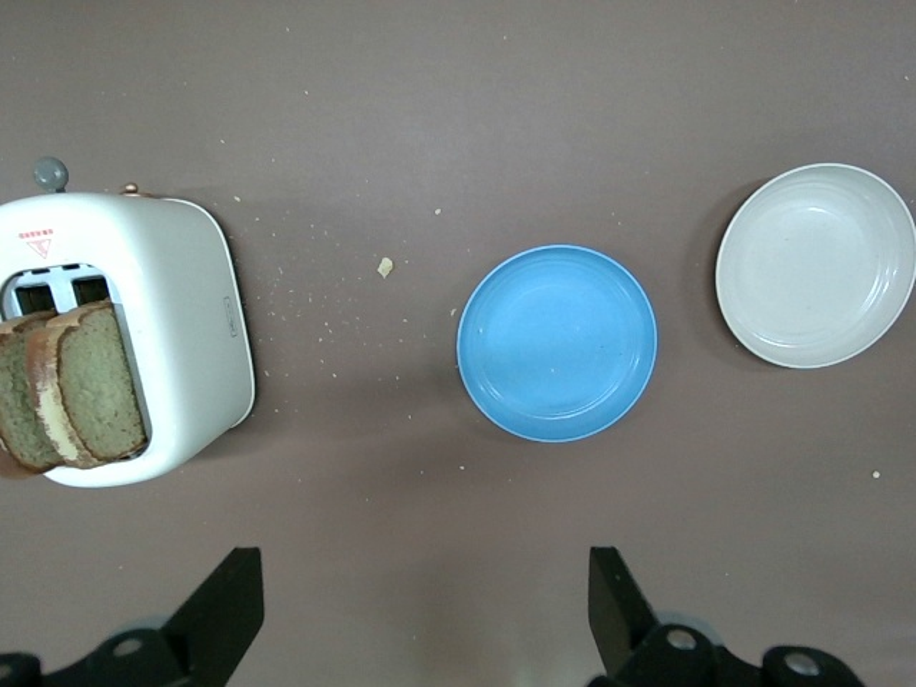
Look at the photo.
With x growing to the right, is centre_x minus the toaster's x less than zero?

No.

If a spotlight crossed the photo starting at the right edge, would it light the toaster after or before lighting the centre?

After.

